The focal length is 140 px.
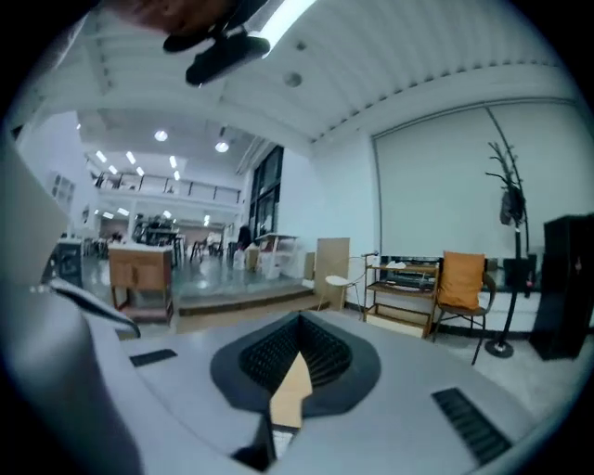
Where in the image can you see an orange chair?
(461, 277)

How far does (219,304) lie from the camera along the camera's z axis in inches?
52.28

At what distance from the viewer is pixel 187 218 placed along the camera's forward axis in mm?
5527

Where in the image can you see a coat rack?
(507, 186)

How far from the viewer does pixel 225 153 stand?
5.692 metres

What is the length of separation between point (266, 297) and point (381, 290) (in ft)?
4.394

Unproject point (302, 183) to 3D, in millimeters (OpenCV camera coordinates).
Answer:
(73, -1239, 2868)

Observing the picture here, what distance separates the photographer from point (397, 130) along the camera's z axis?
1.458 m

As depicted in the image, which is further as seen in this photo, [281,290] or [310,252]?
[310,252]

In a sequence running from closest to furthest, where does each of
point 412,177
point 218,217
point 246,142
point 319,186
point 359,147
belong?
point 412,177, point 359,147, point 319,186, point 246,142, point 218,217

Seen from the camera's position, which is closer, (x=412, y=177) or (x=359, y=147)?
(x=412, y=177)

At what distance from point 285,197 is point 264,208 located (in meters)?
2.022

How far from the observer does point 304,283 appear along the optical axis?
7.842 feet

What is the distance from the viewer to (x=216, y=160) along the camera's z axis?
19.965 ft

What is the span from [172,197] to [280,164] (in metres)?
5.258

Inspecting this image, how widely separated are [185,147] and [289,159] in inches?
217.48

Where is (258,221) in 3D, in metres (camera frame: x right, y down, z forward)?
(-1.629, -0.801, 5.518)

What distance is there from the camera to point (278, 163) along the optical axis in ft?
14.872

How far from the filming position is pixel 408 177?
4.619 feet
